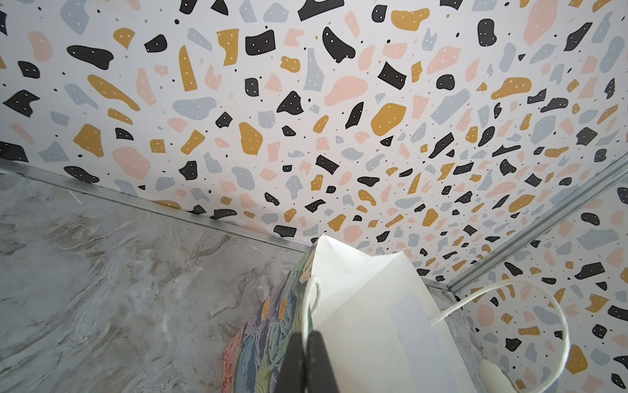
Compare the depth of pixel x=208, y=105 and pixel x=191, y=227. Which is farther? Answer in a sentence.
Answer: That's pixel x=191, y=227.
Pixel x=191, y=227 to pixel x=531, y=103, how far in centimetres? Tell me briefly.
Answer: 70 centimeters
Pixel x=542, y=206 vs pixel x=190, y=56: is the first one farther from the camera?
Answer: Yes
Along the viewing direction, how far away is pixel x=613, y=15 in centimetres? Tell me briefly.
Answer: Approximately 45 centimeters.
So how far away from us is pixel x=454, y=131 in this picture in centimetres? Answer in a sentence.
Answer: Its depth is about 54 centimeters.
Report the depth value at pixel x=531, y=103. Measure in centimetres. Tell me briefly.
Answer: Around 53 centimeters.
